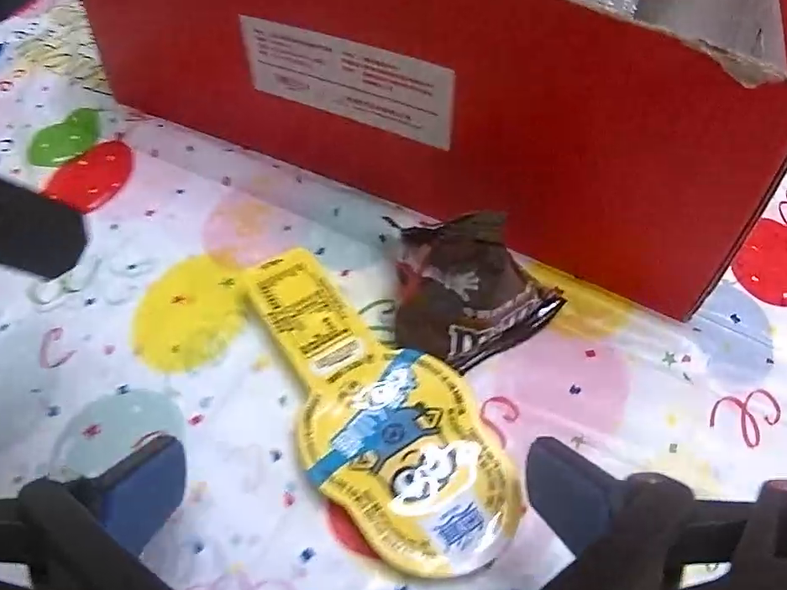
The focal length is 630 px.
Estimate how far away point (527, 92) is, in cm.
16.7
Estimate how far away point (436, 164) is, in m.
0.212
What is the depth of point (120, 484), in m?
0.106
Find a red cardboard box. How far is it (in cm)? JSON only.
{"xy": [631, 150], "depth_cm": 16.3}
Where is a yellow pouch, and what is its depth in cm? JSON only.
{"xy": [393, 441], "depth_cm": 17.7}
